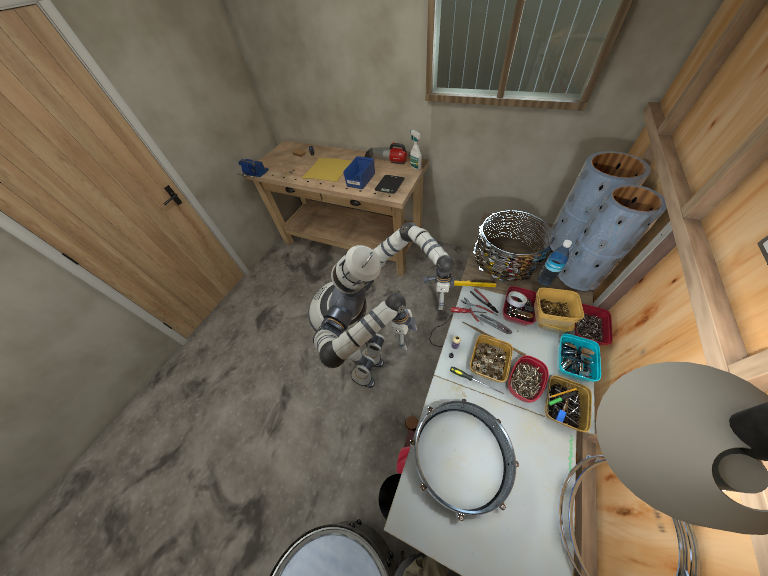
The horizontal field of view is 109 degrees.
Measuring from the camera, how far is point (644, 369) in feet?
1.055

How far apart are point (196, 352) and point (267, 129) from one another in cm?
215.5

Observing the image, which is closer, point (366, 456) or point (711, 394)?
point (711, 394)

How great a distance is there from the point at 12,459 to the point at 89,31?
2.460m

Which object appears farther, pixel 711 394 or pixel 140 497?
pixel 140 497

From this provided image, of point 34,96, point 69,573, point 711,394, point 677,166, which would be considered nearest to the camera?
point 711,394

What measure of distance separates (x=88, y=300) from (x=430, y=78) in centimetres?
263.1

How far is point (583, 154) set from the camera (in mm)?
1808

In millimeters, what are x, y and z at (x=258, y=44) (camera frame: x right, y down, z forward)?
(-967, -1877, 2103)

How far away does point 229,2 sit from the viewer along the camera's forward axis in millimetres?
1961

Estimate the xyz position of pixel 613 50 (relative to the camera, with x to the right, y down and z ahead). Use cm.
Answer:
(118.9, -123.0, 141.3)

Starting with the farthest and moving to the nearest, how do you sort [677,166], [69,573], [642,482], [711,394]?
[69,573] → [677,166] → [642,482] → [711,394]

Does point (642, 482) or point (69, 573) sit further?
point (69, 573)

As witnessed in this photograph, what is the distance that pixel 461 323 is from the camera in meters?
1.453

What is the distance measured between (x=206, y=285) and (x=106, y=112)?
133.5cm

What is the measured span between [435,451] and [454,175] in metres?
2.019

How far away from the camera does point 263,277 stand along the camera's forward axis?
9.246 ft

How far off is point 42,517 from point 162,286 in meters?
1.584

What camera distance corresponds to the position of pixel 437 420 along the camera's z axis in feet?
3.876

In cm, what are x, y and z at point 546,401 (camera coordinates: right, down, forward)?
(67.4, 47.1, 113.2)

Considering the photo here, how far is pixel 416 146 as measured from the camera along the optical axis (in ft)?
6.742

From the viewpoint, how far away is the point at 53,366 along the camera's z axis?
1668 mm

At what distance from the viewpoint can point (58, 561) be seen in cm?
159.6
